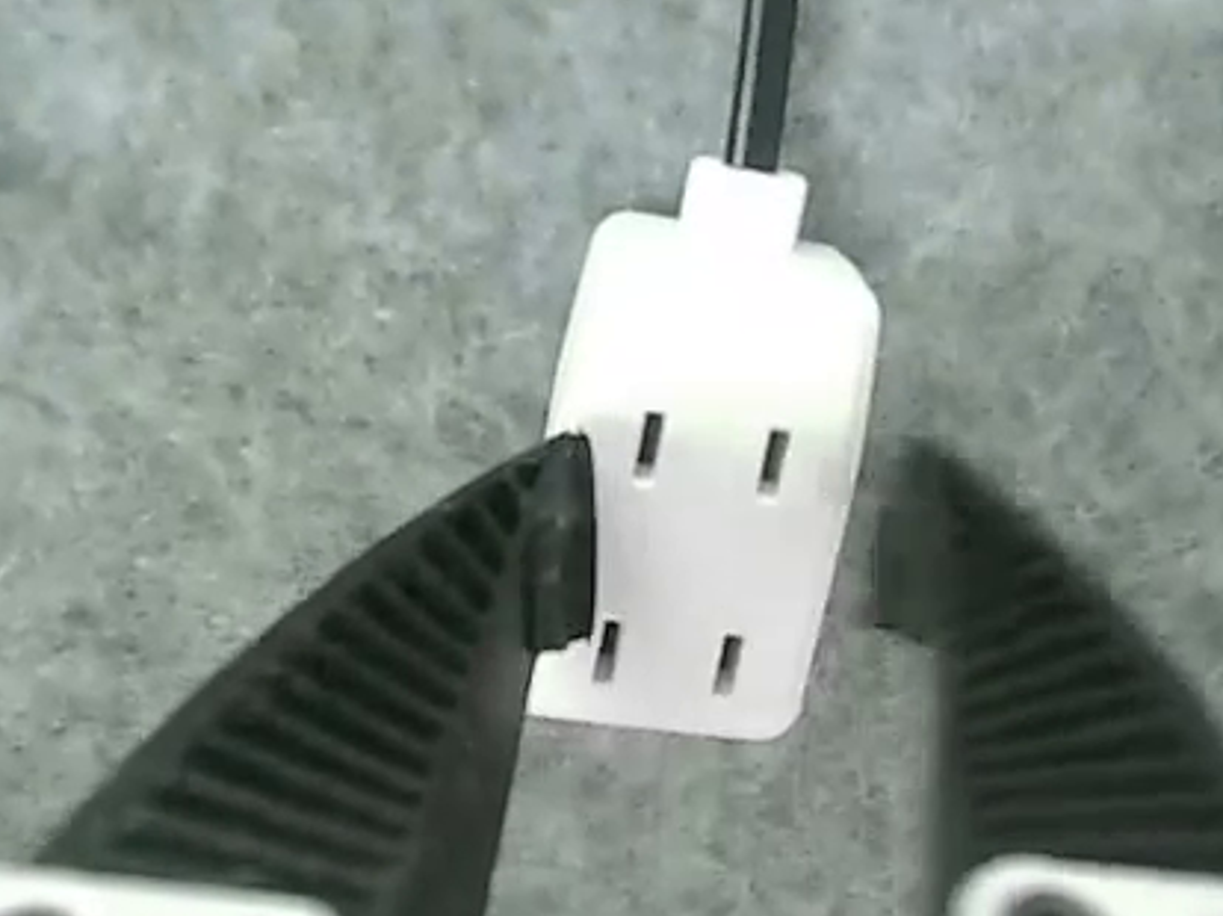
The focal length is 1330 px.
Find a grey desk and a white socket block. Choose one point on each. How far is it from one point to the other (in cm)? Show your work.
Grey desk: pixel (96, 4), depth ≈ 13.1 cm
White socket block: pixel (731, 335), depth ≈ 12.7 cm
Offset in the image plane ≈ 7.0 cm
Depth offset = 13.1 − 12.7 = 0.4 cm
Distance = √(offset in the image plane² + depth offset²) = √(7.0² + 0.4²) = 7.0 cm
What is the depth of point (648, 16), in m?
0.136
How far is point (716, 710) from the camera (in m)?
0.133
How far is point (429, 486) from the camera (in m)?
0.145
